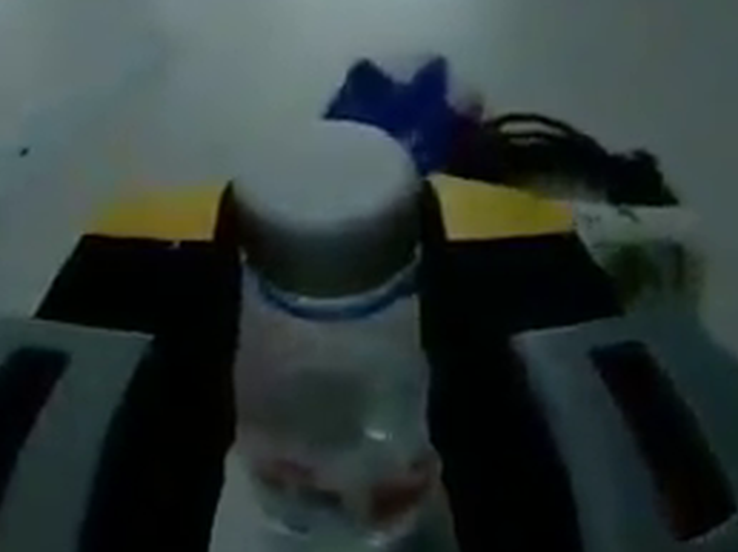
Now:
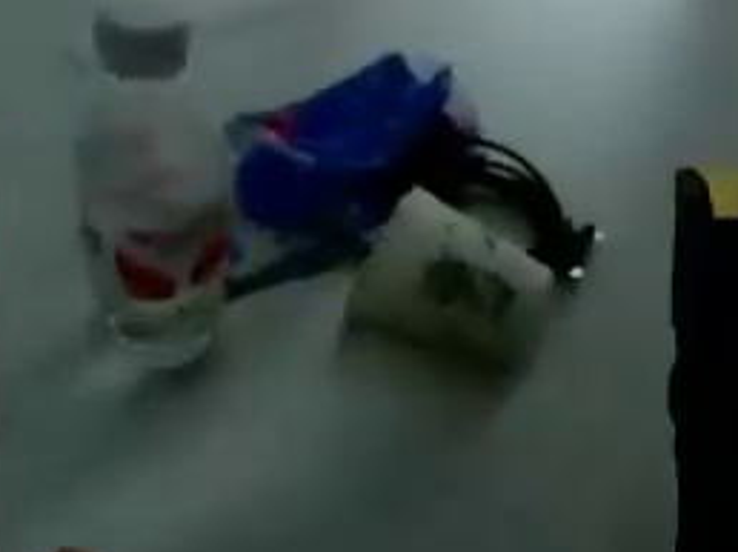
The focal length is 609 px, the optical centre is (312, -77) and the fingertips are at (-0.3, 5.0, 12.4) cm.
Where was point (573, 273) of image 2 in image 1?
[670, 198]
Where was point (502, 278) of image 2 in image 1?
[665, 240]
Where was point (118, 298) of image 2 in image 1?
[315, 521]
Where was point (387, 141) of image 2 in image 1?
[422, 159]
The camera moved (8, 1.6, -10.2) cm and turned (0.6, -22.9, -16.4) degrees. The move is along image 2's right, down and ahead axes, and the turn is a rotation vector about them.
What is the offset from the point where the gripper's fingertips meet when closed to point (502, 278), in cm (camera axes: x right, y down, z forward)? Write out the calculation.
In image 1: (665, 240)
Lens distortion: too large to triangulate
Depth: about 23.1 cm
Right of the camera: about 8.5 cm
Down from the camera: about 16.0 cm
From the fingertips = (right, down, depth) - fingertips = (8.5, 16.0, 23.1) - (-0.3, 5.0, 12.4) = (8.8, 11.0, 10.7) cm
Between the fingers? no
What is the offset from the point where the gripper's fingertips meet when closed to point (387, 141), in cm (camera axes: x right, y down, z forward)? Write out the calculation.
In image 1: (422, 159)
Lens distortion: significant, but it mostly cancels in the depth
Corrected for the turn = (422, 159) rotated by (-0.6, 22.9, 16.4) degrees = (616, 264)
Shift in x = 616 - 387 = 229 px
Pixels from centre = 616 - 312 = 304 px
Depth = (focal length * move right - pixels from centre * move ahead) / shift = (609 * 8 - 304 * (-10.2)) / 229 = (4872 - (-3100.8)) / 229 = 7972.8 / 229 = 34.8 cm
Right of the camera: about 4.5 cm
Down from the camera: about 13.1 cm
From the fingertips = (right, down, depth) - fingertips = (4.5, 13.1, 34.8) - (-0.3, 5.0, 12.4) = (4.8, 8.1, 22.4) cm
Between the fingers? no
